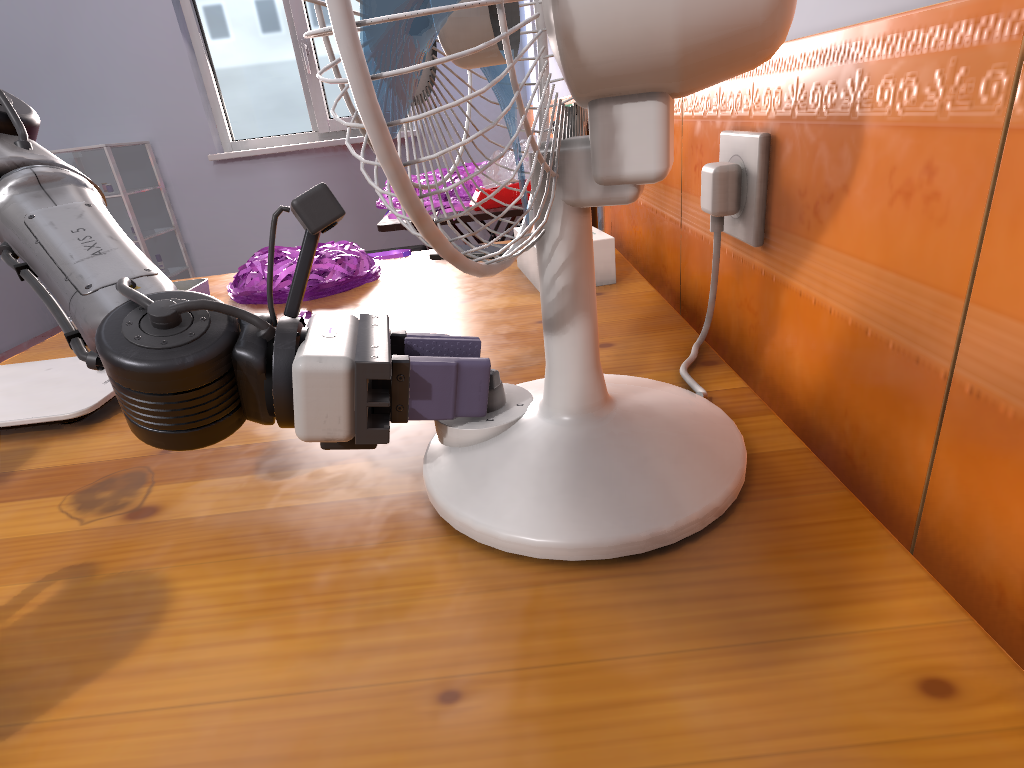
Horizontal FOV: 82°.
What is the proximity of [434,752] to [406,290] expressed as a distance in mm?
697

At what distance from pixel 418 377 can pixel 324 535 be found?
109 millimetres

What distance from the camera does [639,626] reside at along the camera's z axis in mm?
265

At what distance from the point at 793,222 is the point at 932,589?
0.25 m

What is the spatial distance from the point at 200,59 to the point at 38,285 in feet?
10.76

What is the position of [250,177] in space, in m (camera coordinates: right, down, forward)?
(-1.399, -1.105, 3.145)

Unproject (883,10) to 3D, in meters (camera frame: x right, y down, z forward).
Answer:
(0.196, -0.197, 0.309)

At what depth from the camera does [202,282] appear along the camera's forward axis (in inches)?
34.11

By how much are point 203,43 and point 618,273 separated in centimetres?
317.1

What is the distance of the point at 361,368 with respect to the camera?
1.076 ft

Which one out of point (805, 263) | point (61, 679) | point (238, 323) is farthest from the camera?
point (805, 263)

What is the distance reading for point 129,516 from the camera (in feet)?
1.29

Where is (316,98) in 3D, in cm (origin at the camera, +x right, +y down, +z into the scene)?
(-101.7, -148.5, 305.7)

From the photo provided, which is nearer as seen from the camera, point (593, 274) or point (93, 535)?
point (593, 274)

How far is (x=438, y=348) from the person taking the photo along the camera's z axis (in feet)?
1.31

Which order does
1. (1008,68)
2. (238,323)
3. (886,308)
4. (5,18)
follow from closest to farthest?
(1008,68) < (886,308) < (238,323) < (5,18)

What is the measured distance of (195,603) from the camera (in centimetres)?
31.0

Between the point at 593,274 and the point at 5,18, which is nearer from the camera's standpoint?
the point at 593,274

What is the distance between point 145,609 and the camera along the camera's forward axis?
0.31 metres

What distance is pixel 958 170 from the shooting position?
10.30 inches

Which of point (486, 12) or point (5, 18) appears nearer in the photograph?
point (486, 12)

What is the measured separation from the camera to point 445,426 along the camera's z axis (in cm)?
38.3

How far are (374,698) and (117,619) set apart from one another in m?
0.16
